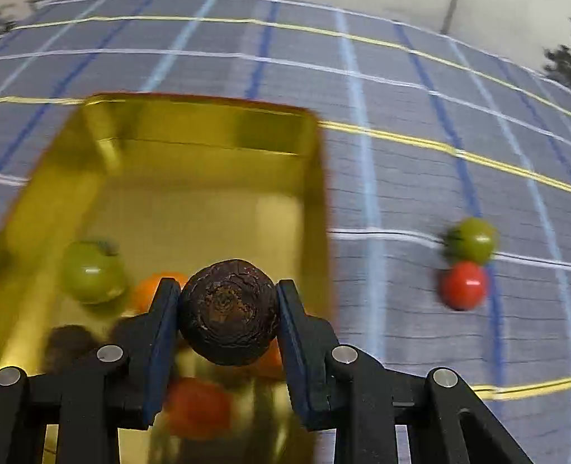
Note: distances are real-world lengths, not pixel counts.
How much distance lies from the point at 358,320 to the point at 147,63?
0.329 metres

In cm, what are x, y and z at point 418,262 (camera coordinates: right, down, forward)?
(9.3, 2.2, 22.5)

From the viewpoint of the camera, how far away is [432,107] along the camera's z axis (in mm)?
341

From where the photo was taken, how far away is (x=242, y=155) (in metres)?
0.256

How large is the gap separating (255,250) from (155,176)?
93 mm

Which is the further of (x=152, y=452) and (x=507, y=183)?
(x=507, y=183)

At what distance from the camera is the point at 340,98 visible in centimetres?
32.2

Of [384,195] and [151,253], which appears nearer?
[151,253]

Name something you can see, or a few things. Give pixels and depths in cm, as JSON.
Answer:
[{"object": "shiny gold rectangular tin", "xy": [135, 190], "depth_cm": 22.6}, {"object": "dark brown wrinkled round fruit", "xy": [228, 311], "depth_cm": 10.5}, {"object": "green round fruit", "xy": [93, 272], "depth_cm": 15.9}]

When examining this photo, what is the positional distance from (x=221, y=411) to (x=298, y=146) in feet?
0.619

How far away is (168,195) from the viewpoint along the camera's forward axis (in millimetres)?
227

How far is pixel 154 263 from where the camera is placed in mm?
199

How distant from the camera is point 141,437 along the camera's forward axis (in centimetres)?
14.4

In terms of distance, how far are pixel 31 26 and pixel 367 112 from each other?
1.789 ft

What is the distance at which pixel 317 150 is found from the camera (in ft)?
0.725

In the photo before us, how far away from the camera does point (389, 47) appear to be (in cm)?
41.8

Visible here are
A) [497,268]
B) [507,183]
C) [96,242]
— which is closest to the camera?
[96,242]

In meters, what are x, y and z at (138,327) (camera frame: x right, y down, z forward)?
(-0.038, 0.027, 0.084)
